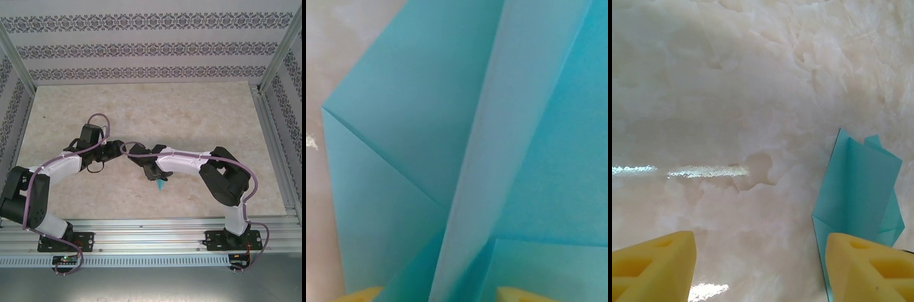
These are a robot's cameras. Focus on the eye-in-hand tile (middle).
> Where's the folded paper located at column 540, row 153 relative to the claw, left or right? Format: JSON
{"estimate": "right"}
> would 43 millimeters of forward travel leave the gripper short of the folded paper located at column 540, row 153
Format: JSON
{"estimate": false}
